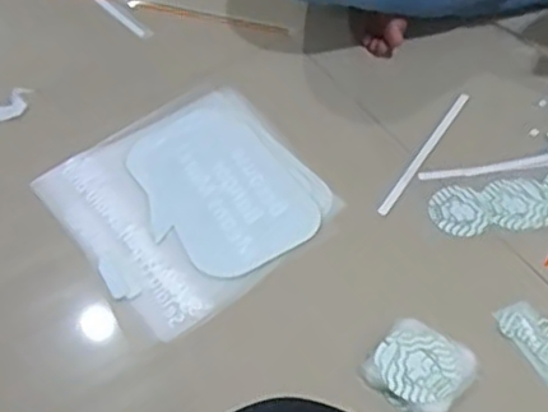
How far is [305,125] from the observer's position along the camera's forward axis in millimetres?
949

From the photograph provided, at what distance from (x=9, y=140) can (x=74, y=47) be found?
157mm

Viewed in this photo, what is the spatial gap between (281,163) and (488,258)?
25.4 cm

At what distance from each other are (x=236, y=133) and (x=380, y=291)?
0.273 metres

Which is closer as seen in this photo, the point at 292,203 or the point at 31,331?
the point at 31,331

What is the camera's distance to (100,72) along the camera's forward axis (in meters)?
0.993

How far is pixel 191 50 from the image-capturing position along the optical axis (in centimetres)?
101.7

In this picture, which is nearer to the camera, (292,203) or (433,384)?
(433,384)

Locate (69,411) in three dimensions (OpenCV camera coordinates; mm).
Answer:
(-189, 189, 723)

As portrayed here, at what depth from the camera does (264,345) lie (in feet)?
2.427

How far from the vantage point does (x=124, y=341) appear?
75.9 centimetres

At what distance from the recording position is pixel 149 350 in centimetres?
75.6

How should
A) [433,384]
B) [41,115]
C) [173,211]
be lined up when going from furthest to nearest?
[41,115] > [173,211] > [433,384]

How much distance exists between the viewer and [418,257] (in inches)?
31.88

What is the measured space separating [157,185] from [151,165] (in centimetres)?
3.1

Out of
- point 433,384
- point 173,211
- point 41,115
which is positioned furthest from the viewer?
point 41,115

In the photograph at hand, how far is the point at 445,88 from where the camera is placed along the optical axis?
96.8 centimetres

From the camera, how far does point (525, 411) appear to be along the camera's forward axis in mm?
704

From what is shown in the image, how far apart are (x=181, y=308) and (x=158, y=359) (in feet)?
0.191

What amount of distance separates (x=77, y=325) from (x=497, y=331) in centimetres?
40.4

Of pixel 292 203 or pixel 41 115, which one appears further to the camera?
pixel 41 115

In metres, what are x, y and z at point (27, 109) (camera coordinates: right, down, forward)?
(-0.301, -0.118, 0.968)

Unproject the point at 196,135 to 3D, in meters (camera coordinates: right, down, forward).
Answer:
(-0.090, -0.082, 0.928)
